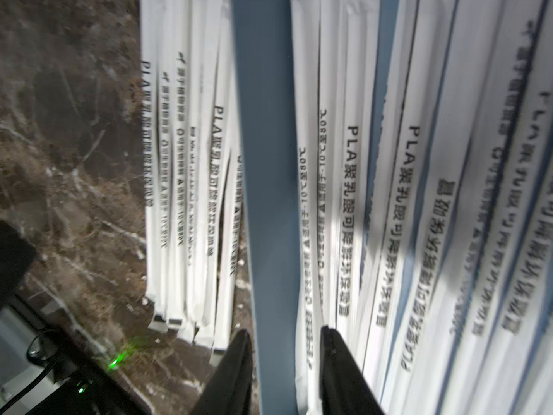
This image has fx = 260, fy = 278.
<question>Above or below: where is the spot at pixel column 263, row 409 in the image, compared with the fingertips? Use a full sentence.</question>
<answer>The spot at pixel column 263, row 409 appears below the fingertips in the image.</answer>
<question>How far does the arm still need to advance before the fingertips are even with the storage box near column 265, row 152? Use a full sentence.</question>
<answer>The axial distance from the jaws to the storage box near column 265, row 152 is 4.0 centimetres.</answer>
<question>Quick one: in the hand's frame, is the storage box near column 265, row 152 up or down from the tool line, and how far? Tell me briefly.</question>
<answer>Move 5.3 centimetres up.</answer>
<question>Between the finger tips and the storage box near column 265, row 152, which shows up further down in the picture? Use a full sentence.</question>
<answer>In the picture, the finger tips appear further down.</answer>
